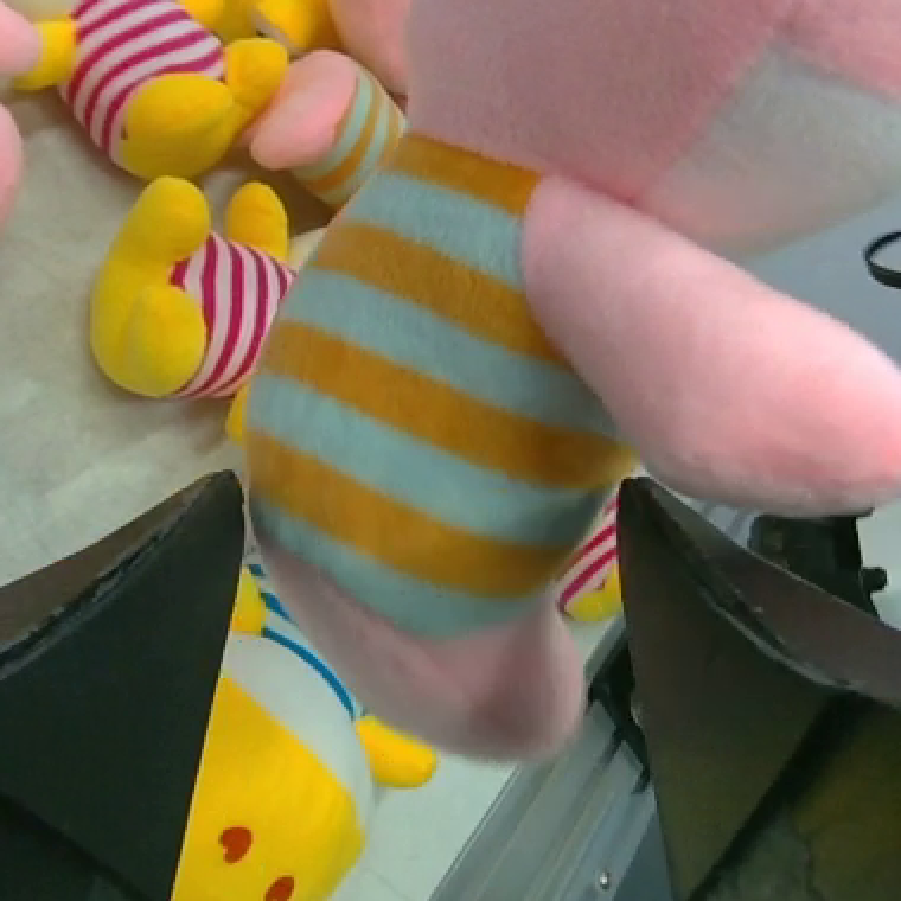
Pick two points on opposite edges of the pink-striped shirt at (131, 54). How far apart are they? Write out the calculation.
Physical size ≈ 7.3 cm
Opposite edges: (69, 103), (187, 11)
Size in pixels = √((187 - 69)² + (103 - 11)²) = 150 px
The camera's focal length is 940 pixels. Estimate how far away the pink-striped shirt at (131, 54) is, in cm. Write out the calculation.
Depth = focal length × physical size / size in pixels = 940 × 7.3 / 150 = 45.7 cm
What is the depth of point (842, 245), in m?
0.768
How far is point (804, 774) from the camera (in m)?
0.068
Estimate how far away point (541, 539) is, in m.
0.142
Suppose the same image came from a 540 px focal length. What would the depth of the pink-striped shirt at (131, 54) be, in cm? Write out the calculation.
Depth = focal length × physical size / size in pixels = 540 × 7.3 / 150 = 26.3 cm
